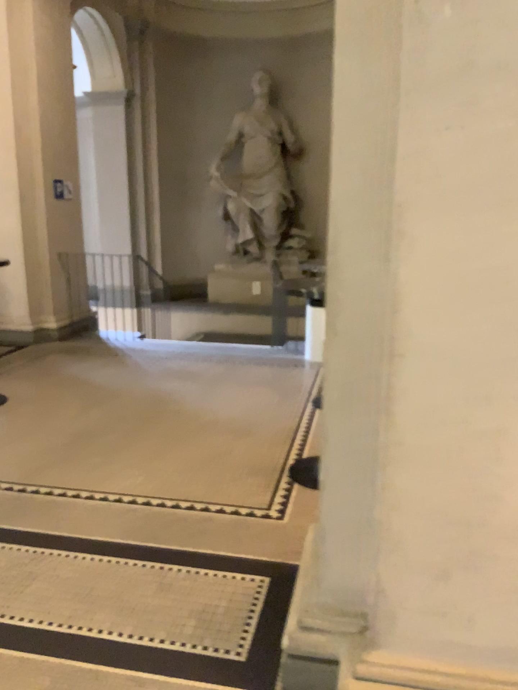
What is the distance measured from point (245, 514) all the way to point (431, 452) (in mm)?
1624

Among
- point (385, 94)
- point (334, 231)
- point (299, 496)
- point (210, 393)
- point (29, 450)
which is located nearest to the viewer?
point (385, 94)

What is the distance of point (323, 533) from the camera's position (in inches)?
70.2

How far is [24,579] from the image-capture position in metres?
2.42

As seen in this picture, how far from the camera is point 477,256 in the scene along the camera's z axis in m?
1.36

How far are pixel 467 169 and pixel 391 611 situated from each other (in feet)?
3.85

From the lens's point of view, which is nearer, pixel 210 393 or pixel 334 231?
pixel 334 231

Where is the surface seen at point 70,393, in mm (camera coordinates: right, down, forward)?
(-1566, 417, 4793)

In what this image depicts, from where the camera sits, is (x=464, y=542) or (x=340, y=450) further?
(x=340, y=450)

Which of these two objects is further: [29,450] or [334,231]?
[29,450]

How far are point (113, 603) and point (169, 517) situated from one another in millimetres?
664

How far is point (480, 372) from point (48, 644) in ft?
5.75

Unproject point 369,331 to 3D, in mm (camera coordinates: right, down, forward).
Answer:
(306, -32, 1626)

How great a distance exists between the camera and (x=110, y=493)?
314 cm

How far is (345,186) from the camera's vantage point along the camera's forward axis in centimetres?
155

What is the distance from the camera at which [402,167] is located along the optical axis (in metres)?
1.35

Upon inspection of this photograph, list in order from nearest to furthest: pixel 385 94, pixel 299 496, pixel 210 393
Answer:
pixel 385 94 < pixel 299 496 < pixel 210 393

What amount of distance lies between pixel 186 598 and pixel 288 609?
1.64ft

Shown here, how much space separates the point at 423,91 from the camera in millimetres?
1304

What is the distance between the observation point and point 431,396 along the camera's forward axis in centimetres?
145

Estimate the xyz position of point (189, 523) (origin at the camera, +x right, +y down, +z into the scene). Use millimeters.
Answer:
(-348, 879, 2838)

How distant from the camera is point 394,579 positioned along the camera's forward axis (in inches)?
62.2

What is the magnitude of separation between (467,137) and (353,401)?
0.76 m
